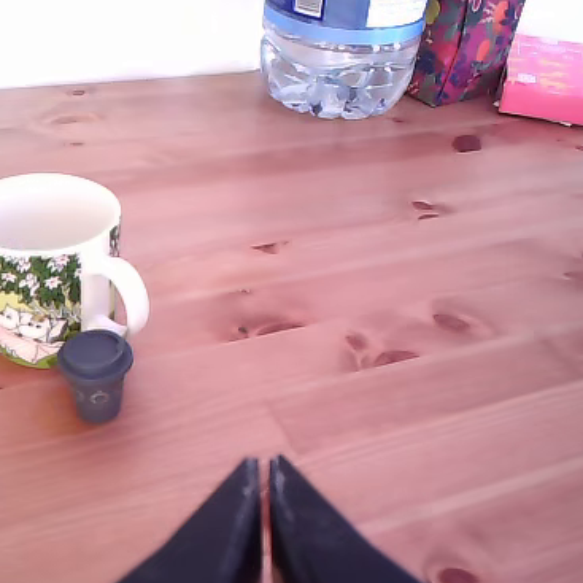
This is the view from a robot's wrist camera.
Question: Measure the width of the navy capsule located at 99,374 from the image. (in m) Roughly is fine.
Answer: roughly 0.03 meters

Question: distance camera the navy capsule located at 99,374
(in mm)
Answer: I'd say 311 millimeters.

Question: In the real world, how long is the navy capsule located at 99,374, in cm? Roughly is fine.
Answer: I'd say 4 centimeters.

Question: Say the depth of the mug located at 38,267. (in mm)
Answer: Around 317 millimeters.

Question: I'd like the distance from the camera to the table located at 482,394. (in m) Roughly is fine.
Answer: Its depth is about 0.38 meters.

